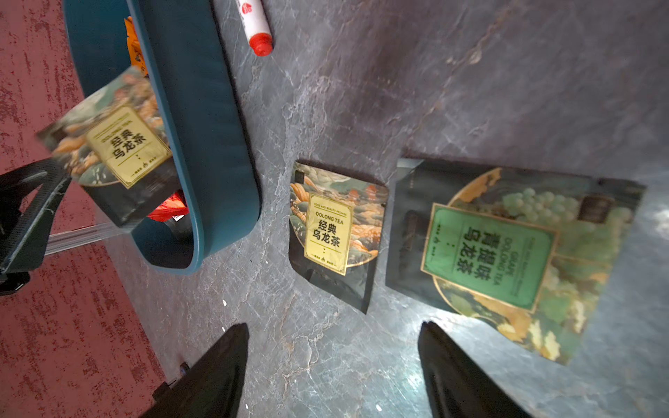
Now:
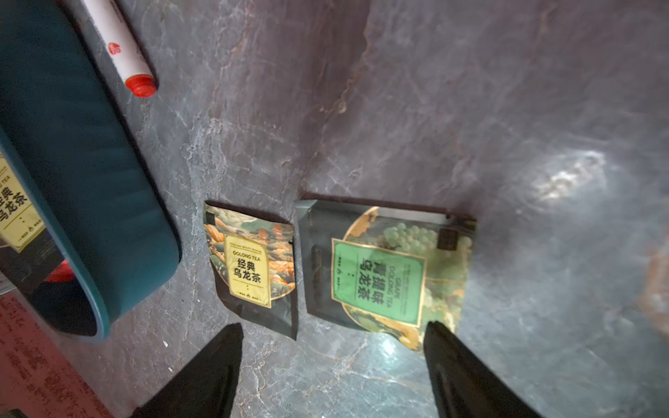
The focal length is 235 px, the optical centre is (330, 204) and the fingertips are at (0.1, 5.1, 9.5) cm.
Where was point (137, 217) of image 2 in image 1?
[233, 168]
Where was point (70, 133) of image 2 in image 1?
[196, 81]
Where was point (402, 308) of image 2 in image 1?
[515, 287]
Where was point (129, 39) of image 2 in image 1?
[258, 2]
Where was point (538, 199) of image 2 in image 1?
out of view
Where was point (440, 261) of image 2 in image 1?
[579, 236]
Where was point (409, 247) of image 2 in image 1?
[536, 216]
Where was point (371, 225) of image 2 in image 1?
[489, 189]
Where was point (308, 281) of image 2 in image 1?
[394, 250]
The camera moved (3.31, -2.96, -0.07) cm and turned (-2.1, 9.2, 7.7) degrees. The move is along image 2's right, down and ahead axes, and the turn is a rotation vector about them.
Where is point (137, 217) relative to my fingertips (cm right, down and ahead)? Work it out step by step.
In image 1: (233, 168)
Lens distortion: small, but non-square pixels can throw off triangulation
Depth by eye ≈ 16.9 cm
Right of the camera = (x - centre x) · depth / focal length = (137 - 330) · 16.9 / 235 = -13.9 cm
Down from the camera = (y - centre y) · depth / focal length = (217 - 204) · 16.9 / 235 = 0.9 cm
Offset = (right, down, depth) - fingertips = (-13.9, 0.9, 16.9) - (0.1, 5.1, 9.5) = (-14.0, -4.2, 7.4) cm
Between the fingers? no
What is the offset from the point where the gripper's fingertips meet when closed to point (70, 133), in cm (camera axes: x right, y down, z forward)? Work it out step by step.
In image 1: (196, 81)
Lens distortion: small, but non-square pixels can throw off triangulation
Depth by eye ≈ 14.5 cm
Right of the camera ≈ -16.1 cm
Down from the camera ≈ -4.1 cm
Offset = (right, down, depth) - fingertips = (-16.1, -4.1, 14.5) - (0.1, 5.1, 9.5) = (-16.2, -9.2, 5.0) cm
Between the fingers? no
